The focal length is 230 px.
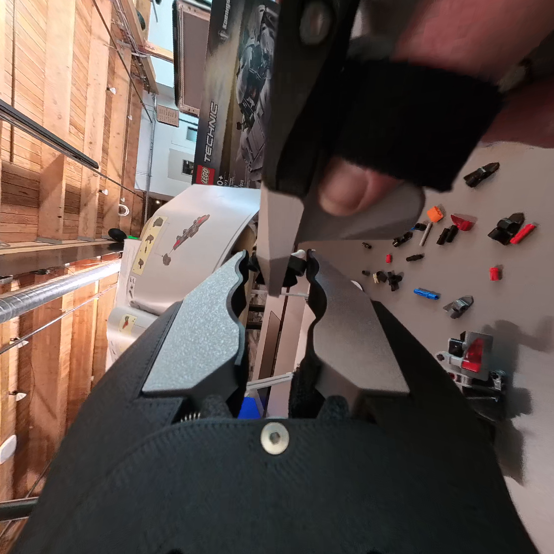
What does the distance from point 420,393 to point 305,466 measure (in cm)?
3.7

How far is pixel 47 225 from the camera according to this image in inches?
144.47

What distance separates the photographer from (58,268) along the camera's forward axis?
3.657 metres

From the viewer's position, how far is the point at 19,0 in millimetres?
2797

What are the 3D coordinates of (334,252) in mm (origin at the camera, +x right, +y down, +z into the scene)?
(100, -43, 402)

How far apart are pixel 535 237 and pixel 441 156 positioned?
0.556 feet

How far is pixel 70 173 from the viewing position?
14.092ft

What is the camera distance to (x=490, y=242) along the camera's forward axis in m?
0.186

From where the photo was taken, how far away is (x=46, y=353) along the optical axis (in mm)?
3949

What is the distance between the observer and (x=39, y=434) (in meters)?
4.141

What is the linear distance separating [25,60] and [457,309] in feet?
17.172

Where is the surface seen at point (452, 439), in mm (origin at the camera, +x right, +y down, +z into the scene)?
(39, 37, 52)

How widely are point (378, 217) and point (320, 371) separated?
6.0 cm

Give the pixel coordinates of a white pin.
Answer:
[299, 254]

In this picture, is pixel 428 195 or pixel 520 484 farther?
pixel 428 195

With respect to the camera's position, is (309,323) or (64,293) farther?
(64,293)

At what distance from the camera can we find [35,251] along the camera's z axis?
290.5 centimetres

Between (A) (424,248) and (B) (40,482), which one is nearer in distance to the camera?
(A) (424,248)

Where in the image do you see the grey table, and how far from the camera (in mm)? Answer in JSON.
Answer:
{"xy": [528, 464], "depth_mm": 149}
